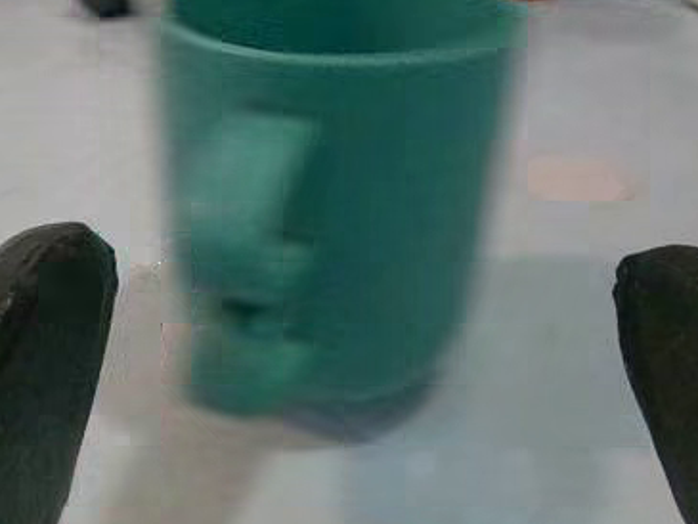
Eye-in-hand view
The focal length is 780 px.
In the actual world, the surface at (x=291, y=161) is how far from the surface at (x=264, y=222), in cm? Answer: 1.2
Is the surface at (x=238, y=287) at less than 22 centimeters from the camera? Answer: yes
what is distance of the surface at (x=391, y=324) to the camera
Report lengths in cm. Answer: 17.6
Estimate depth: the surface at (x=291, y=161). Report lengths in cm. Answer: 13.6
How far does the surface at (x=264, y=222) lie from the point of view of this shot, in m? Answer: 0.132
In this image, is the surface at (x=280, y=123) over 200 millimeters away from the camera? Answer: no
